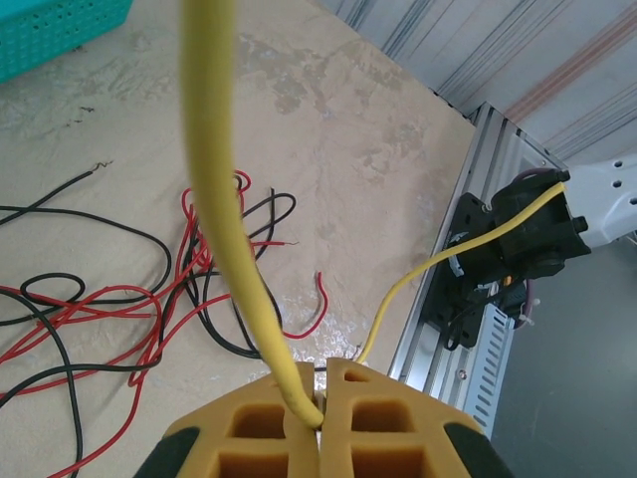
**Question:** how far away is pixel x=527, y=393 from the camera in this shot
[A] 174.2 centimeters
[B] 43.8 centimeters
[C] 87.4 centimeters
**Answer:** B

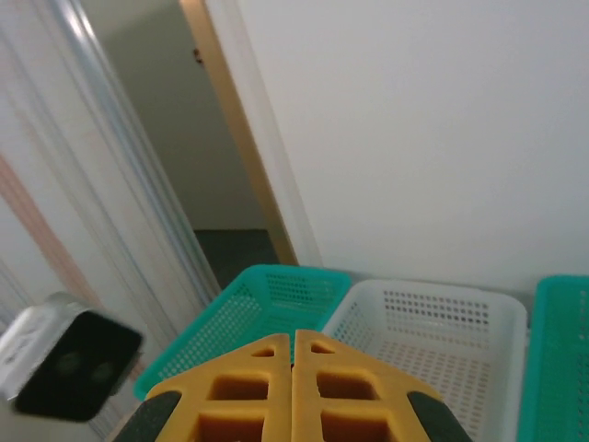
**Question:** how far away is pixel x=234, y=234 from the camera in this shot
[A] 514.5 centimeters
[B] 315.3 centimeters
**Answer:** B

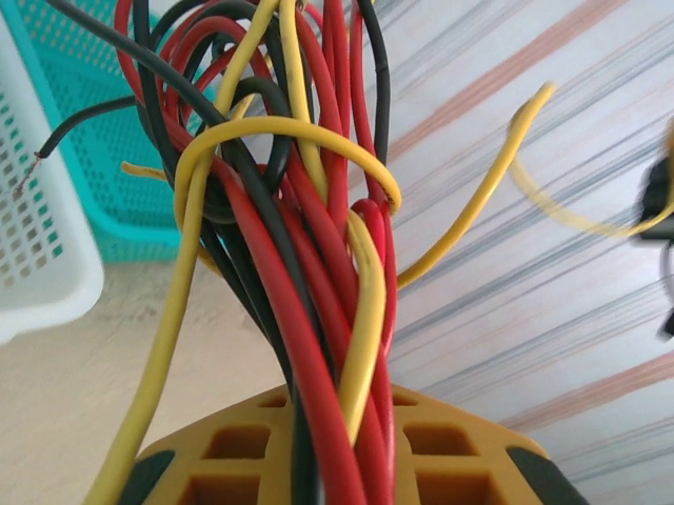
**Question:** how far away is pixel x=496, y=26 from the camera in this shot
[A] 45.7 centimeters
[B] 67.1 centimeters
**Answer:** B

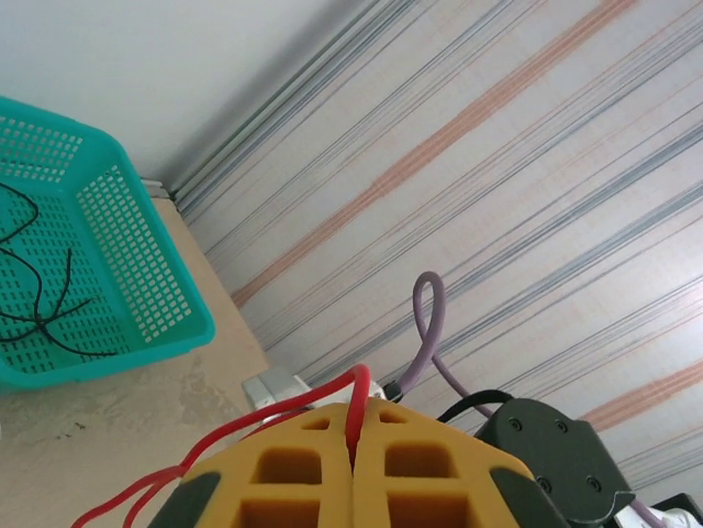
**Question:** how far away is pixel x=629, y=278 from the camera in this shot
[A] 66.2 centimeters
[B] 94.4 centimeters
[C] 134.8 centimeters
[D] 46.3 centimeters
**Answer:** A

